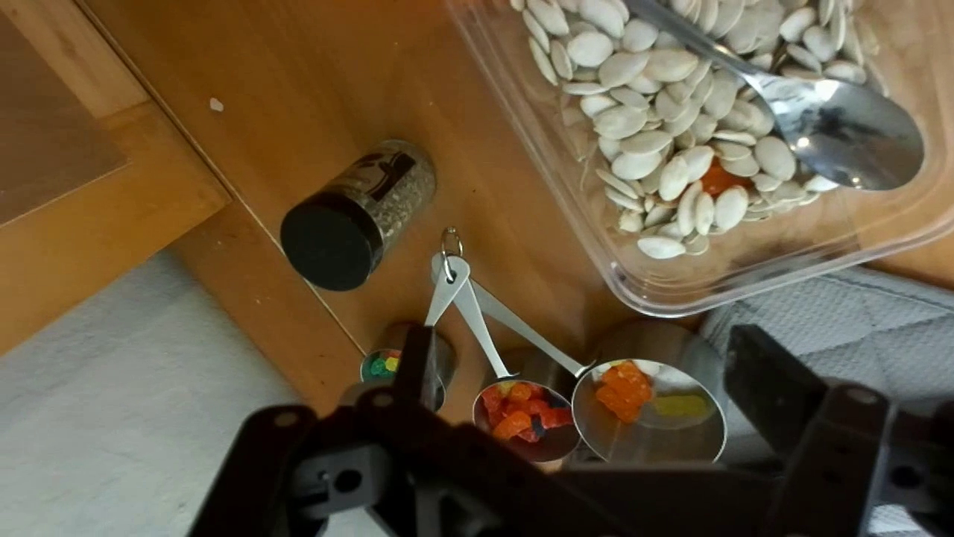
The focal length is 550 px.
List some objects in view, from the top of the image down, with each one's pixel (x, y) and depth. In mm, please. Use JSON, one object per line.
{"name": "white pumpkin seed", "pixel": [639, 36], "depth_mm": 211}
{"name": "white pumpkin seed", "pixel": [816, 39], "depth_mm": 199}
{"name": "white pumpkin seed", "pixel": [543, 63], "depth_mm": 219}
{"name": "white pumpkin seed", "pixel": [668, 66], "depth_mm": 213}
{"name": "white pumpkin seed", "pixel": [619, 68], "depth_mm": 216}
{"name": "white pumpkin seed", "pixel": [591, 106], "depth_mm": 224}
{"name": "metal spoon", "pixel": [852, 136], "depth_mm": 203}
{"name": "white pumpkin seed", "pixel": [644, 143], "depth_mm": 224}
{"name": "white pumpkin seed", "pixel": [773, 155], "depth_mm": 219}
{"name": "white pumpkin seed", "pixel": [626, 166], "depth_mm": 229}
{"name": "white pumpkin seed", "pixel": [747, 166], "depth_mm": 222}
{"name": "white pumpkin seed", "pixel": [674, 178], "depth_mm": 226}
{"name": "white pumpkin seed", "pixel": [730, 207], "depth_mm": 230}
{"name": "white pumpkin seed", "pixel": [703, 210], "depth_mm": 231}
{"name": "clear plastic container", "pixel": [846, 227], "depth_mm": 262}
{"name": "spice jar", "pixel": [337, 236], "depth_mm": 236}
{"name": "white pumpkin seed", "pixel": [656, 247], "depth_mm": 246}
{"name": "gray quilted cloth", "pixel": [894, 336], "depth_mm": 282}

